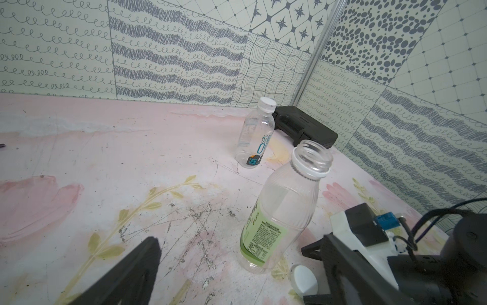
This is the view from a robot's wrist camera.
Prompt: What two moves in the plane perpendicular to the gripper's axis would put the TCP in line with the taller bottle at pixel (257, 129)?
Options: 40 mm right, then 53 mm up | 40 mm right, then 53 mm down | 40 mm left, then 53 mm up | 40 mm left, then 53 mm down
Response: 40 mm right, then 53 mm down

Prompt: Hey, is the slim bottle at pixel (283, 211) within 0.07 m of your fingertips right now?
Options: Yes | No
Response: No

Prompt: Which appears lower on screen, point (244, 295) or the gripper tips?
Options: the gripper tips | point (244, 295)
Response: point (244, 295)

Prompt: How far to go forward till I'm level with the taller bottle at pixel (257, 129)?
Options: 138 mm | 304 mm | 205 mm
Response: 304 mm

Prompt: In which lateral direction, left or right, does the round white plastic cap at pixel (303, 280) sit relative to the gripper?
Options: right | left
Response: right

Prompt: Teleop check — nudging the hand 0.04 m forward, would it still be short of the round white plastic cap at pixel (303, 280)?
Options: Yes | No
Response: Yes

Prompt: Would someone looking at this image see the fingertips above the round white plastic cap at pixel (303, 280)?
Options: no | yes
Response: yes

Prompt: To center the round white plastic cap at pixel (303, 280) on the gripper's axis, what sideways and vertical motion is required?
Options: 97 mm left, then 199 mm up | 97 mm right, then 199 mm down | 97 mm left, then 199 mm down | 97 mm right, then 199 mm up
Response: 97 mm right, then 199 mm down

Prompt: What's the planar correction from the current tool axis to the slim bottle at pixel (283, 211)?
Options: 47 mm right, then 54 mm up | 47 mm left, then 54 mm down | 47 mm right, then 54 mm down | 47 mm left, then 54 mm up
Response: 47 mm right, then 54 mm down

